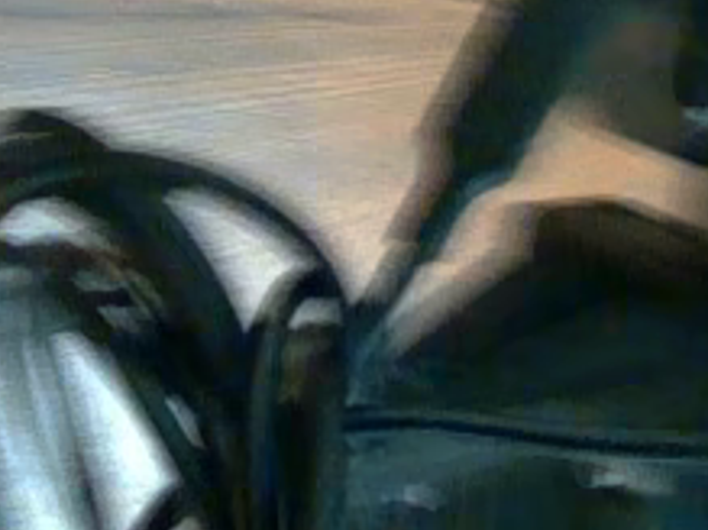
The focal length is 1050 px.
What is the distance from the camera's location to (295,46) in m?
0.305

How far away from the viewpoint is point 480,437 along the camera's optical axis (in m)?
0.150

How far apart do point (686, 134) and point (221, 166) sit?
151 millimetres

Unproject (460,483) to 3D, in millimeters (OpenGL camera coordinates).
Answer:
(16, -32, -153)

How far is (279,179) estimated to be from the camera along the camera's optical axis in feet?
1.035

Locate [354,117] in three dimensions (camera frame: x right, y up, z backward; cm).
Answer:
(0.0, 4.6, -34.1)

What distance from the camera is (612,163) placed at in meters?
0.560

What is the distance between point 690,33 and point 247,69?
0.154 meters

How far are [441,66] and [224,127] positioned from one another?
0.118 meters

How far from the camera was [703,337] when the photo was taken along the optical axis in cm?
15.1

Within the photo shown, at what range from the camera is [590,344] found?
15.4 centimetres

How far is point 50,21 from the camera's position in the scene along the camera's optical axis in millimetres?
229

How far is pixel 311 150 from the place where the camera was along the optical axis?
32.7 cm

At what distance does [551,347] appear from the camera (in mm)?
156

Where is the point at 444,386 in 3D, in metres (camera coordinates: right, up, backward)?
(0.013, -0.018, -0.154)
